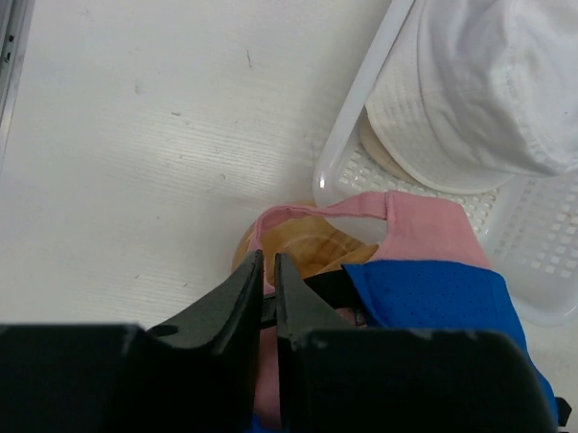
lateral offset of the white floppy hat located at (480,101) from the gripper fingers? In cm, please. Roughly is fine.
About 14 cm to the right.
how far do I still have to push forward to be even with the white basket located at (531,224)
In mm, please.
Close to 155 mm.
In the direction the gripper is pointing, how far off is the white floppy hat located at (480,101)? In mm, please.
146 mm ahead.
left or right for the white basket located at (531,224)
That's right.
